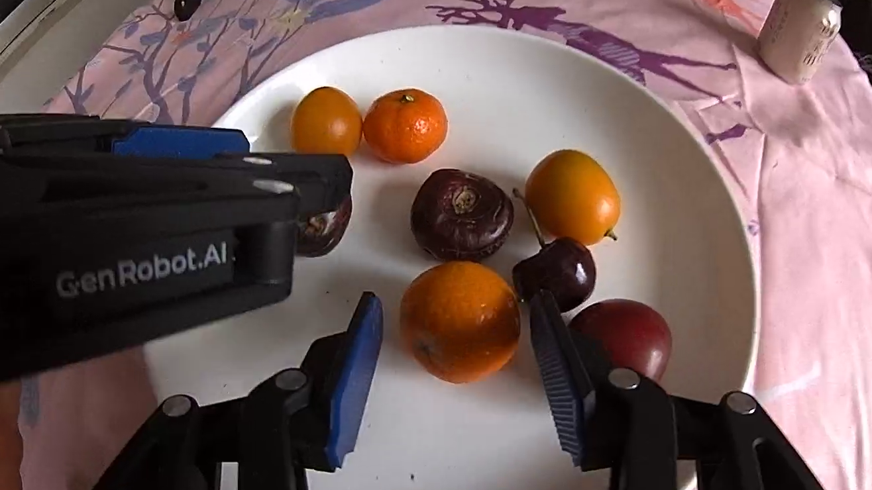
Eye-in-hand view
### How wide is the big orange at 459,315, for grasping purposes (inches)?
1.4 in

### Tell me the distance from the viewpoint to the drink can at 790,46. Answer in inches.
9.5 in

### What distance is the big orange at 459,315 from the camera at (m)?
0.115 m

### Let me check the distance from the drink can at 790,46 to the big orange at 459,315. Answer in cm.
34.5 cm

